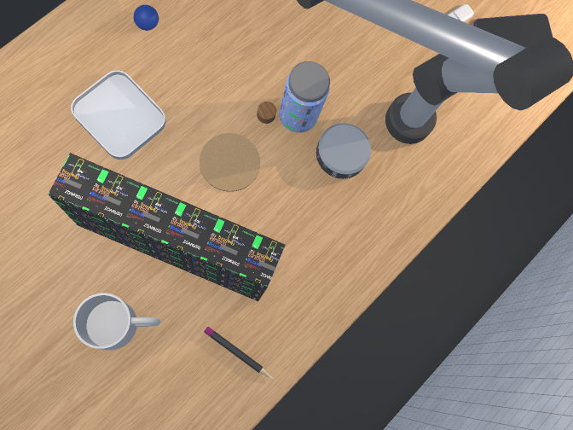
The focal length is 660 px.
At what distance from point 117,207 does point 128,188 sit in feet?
0.093

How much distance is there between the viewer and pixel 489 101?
1120mm

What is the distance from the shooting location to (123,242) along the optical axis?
975mm

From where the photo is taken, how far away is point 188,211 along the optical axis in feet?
2.738

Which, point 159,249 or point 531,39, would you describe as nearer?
point 159,249

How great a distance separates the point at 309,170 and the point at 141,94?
291mm

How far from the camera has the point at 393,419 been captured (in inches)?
72.65

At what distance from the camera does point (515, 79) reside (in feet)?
2.396

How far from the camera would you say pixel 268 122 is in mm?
1061

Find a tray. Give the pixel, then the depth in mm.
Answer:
(118, 114), 1040 mm

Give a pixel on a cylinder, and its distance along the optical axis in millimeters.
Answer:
(266, 112), 1049 millimeters

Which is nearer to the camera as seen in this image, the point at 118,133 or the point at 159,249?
the point at 159,249

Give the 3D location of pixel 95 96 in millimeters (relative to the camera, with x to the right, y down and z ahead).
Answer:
(-298, -185, 1043)

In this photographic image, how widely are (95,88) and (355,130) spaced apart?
41.4 cm

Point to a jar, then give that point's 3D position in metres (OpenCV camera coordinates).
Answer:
(303, 96), at (0.025, -0.168, 0.935)

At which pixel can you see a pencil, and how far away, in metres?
(236, 351), 0.970 metres

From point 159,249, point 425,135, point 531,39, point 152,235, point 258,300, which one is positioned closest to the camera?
point 152,235

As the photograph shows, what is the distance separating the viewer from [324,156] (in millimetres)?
1027

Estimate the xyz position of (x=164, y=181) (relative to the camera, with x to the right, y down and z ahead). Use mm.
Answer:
(-188, -52, 1027)

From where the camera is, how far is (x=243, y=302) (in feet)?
3.273

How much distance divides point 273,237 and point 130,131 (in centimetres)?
27.8
